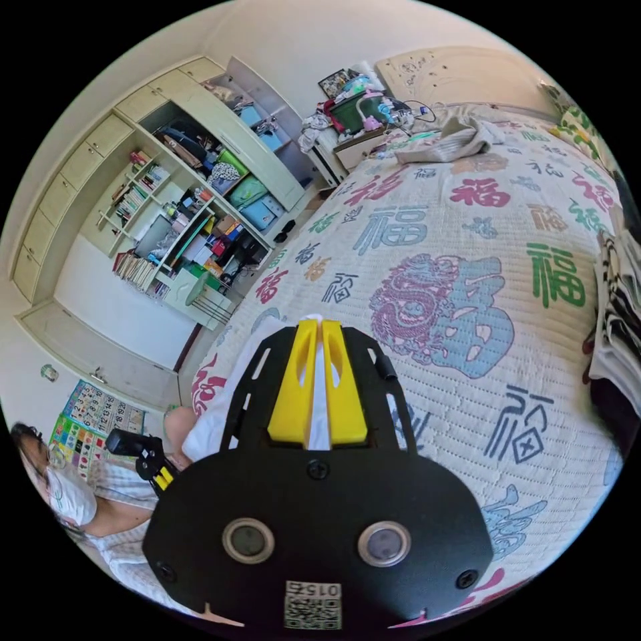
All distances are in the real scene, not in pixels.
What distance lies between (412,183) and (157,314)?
2.764 m

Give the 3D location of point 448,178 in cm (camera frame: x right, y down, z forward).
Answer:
(29.6, -34.2, 29.7)

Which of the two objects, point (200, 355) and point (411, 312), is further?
point (200, 355)

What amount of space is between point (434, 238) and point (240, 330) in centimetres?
47.0

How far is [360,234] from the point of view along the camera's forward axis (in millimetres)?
366

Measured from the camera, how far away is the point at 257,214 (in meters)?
1.857

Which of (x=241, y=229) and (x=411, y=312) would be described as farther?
(x=241, y=229)

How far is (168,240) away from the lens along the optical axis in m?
1.376

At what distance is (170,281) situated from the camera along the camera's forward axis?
147.2 cm

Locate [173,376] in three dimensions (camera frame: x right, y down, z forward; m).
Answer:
(-2.152, 0.742, 2.174)

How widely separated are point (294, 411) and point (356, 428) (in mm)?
23

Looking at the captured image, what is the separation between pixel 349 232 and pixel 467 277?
280mm

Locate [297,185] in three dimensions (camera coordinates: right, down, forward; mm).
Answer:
(-291, -1693, 1911)

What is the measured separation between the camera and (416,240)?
0.895ft

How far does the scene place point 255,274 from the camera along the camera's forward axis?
1.904m

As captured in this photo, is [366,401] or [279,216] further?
[279,216]

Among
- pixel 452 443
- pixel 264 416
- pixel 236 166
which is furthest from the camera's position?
pixel 236 166

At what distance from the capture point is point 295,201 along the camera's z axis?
1968mm

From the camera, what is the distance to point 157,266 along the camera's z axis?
4.387 feet

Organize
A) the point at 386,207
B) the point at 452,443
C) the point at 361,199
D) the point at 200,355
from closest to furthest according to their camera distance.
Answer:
the point at 452,443 → the point at 386,207 → the point at 361,199 → the point at 200,355

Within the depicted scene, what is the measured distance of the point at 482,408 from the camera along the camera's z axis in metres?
0.127

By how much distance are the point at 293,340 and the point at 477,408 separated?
0.588 feet

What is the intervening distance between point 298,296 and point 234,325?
23.6cm
